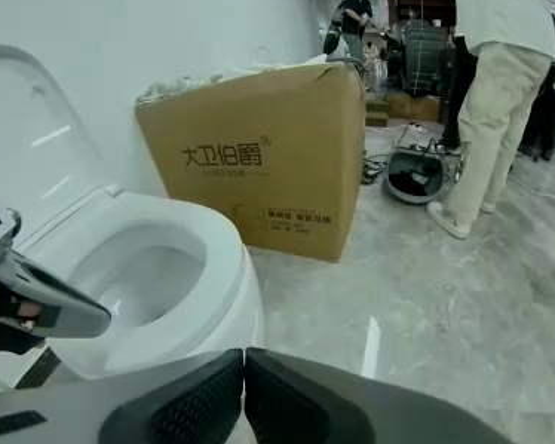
Q1. How much further from the lens than the seat at [224, 269] is the brown cardboard box at [270, 172]?
A1. 44.7cm

Q2. Camera distance of pixel [342, 37]?
A2. 261.2cm

Q3. What depth does the camera see pixel [395, 394] at?
A3. 6.5cm

Q4. When you look at this picture and think about how far things are from the camera, which would you say is nearer, pixel [161, 172] or pixel [325, 146]?
A4. pixel [325, 146]

Q5. Depth of pixel [337, 211] minus depth of pixel [211, 260]?
A5. 43.5cm

